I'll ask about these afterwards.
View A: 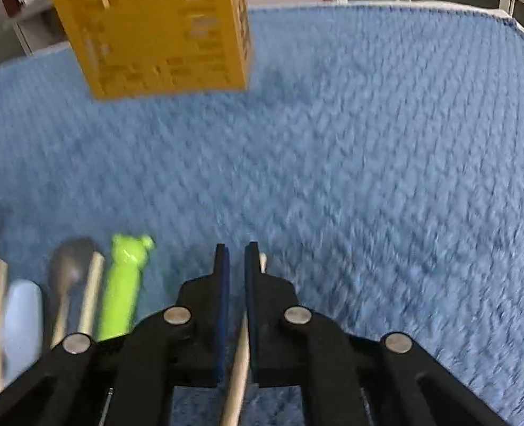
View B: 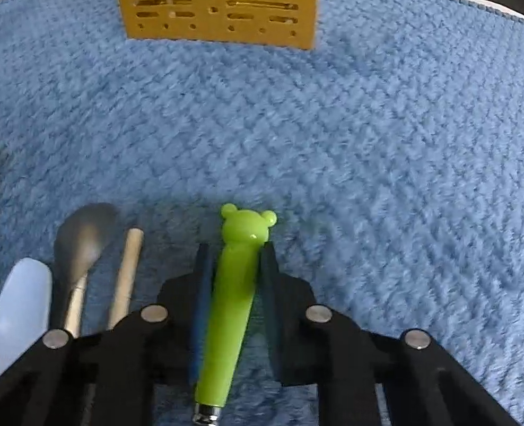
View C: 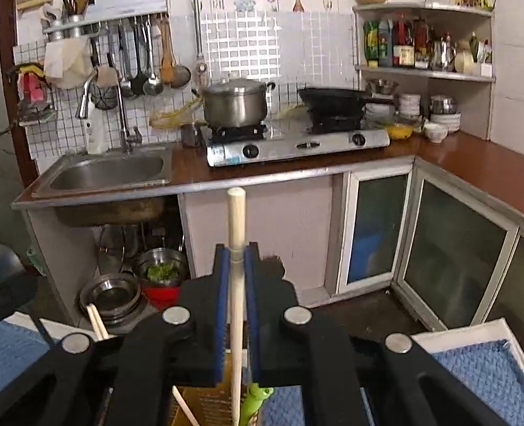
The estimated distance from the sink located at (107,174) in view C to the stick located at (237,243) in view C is 119.7 cm.
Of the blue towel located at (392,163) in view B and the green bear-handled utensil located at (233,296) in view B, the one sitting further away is the blue towel.
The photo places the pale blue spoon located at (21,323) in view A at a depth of 14.2 cm.
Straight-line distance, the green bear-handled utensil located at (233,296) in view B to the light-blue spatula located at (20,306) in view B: 9.4 cm.
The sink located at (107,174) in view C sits 115.7 cm from the camera.
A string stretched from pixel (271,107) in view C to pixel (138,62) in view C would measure 67.9 cm.
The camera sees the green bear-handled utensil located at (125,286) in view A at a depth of 15.5 cm.
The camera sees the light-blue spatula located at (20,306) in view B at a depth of 11.0 cm.
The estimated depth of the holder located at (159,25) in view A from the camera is 21.1 cm.
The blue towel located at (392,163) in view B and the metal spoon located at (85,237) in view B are 15.5 cm apart.
